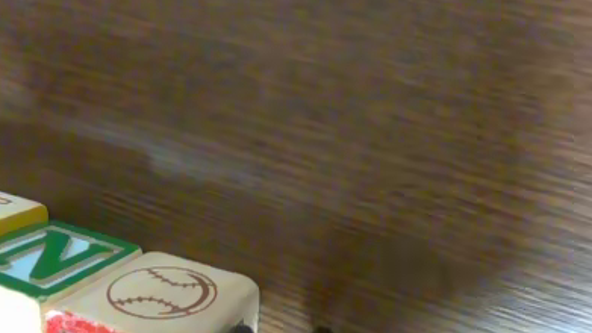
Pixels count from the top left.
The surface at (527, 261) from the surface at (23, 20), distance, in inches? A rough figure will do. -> 5 inches.
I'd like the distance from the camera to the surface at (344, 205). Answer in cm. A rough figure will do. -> 10 centimetres.
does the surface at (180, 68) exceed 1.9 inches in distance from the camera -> Yes.
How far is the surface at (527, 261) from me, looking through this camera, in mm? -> 85 millimetres.
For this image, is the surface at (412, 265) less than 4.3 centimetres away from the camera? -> No.
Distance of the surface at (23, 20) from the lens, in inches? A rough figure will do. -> 5 inches.
